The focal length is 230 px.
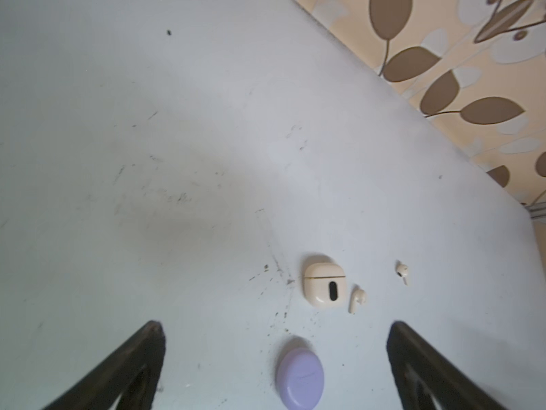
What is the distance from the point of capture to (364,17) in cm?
43.5

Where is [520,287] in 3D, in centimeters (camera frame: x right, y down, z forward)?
(57.5, 17.9, 51.7)

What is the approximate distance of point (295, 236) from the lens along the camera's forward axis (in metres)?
0.275

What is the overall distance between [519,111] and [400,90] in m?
0.258

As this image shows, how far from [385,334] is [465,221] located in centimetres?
34.6

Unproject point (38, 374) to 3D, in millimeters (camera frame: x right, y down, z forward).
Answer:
(-155, 105, 154)

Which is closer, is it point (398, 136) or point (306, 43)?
point (306, 43)

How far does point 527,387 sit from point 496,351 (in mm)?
103

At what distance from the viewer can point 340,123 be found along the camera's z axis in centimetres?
37.7

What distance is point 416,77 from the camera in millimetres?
495

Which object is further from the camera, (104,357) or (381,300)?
(381,300)

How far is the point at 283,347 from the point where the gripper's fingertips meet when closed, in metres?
0.163

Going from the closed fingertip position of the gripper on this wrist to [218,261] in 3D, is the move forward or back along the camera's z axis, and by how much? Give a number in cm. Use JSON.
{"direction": "forward", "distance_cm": 13.2}

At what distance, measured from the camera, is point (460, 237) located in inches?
17.87

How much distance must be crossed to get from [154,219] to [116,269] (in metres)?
0.047

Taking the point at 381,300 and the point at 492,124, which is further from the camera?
the point at 492,124

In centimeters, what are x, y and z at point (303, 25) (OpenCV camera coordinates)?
(5.5, -30.1, 40.8)

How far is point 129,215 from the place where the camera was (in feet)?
0.665

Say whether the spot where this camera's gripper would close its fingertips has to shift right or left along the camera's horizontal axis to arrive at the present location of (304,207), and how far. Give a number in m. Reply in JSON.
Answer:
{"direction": "right", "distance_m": 0.040}

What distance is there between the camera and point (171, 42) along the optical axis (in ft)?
0.890

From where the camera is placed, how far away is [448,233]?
0.438 metres

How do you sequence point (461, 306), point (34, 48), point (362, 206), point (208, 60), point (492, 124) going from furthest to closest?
point (492, 124) > point (461, 306) > point (362, 206) > point (208, 60) > point (34, 48)

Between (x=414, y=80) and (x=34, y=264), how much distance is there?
2.170 ft

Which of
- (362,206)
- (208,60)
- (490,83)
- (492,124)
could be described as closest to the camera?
(208,60)

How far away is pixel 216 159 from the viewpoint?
256 millimetres

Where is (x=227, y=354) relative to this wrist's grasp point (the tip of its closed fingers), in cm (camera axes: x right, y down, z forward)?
(-4.2, 7.6, 11.3)

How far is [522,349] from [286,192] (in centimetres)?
58.0
